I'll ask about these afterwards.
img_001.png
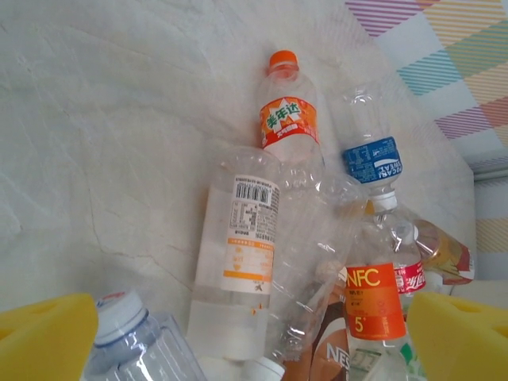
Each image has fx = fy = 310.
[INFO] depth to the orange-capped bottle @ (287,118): 28 centimeters
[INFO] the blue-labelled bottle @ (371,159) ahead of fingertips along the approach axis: 28 centimeters
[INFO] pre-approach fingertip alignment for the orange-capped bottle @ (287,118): 3 centimeters to the right; 1 centimeter up
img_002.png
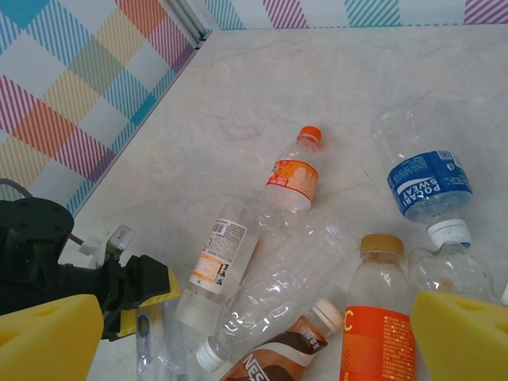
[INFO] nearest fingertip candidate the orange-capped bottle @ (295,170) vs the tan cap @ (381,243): the tan cap
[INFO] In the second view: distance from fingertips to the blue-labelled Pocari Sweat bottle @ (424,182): 25 centimeters
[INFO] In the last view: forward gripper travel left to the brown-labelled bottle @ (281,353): 12 centimeters
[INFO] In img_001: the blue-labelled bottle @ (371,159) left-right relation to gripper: right
